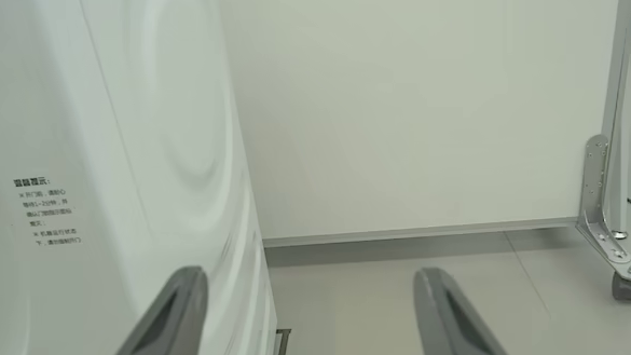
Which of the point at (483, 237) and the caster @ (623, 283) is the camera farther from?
the point at (483, 237)
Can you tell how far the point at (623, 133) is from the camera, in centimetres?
about 93.2 cm
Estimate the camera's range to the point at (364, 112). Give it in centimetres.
about 91.6 cm
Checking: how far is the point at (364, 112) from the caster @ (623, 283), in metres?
about 0.494 m
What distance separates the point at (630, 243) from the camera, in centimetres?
about 104.3 cm
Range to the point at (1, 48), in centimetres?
about 28.2 cm
